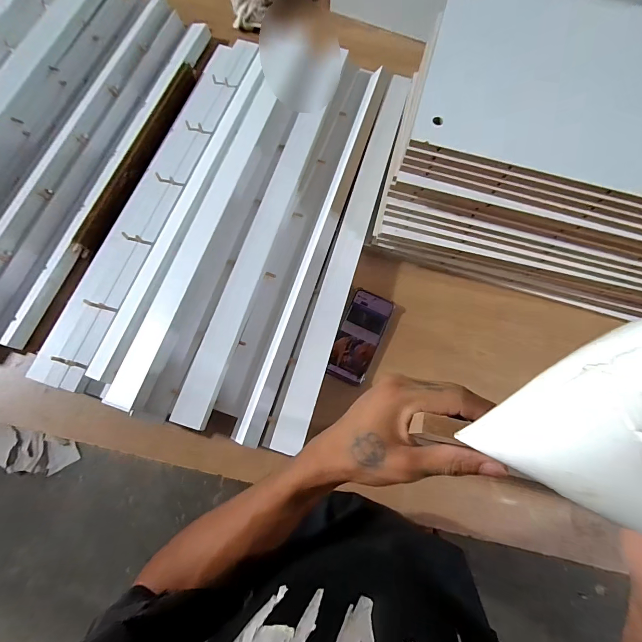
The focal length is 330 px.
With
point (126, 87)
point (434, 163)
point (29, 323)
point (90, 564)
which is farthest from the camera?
point (90, 564)

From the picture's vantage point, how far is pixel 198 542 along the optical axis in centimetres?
29.7

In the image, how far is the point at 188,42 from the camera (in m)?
0.733

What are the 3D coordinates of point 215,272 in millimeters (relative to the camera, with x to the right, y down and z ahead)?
(-174, -81, 551)

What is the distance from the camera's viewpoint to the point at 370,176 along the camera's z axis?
0.636 metres

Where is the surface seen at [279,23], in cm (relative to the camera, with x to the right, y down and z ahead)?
(-8.9, -64.3, 71.9)

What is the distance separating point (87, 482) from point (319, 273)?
1.372 metres

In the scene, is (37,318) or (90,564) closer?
(37,318)

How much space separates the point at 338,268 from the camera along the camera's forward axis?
0.575 metres

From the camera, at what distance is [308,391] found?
1.680 feet

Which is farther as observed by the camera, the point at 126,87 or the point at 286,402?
the point at 126,87

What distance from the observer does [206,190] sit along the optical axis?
0.583m

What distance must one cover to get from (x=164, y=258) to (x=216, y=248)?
0.092m

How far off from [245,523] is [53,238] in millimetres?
608

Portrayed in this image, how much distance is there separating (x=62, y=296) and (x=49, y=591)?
135.2 centimetres

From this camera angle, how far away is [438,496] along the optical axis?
537 mm

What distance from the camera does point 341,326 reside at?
0.591m

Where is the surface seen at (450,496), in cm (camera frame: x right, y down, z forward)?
(20.8, 28.1, 53.5)

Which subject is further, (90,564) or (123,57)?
(90,564)

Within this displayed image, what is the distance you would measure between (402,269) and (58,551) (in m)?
1.639

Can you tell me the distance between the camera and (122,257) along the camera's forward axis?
0.583 meters

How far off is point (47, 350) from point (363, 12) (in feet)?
3.417

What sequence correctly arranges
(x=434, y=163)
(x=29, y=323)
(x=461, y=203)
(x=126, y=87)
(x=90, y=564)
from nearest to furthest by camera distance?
(x=434, y=163) → (x=461, y=203) → (x=29, y=323) → (x=126, y=87) → (x=90, y=564)
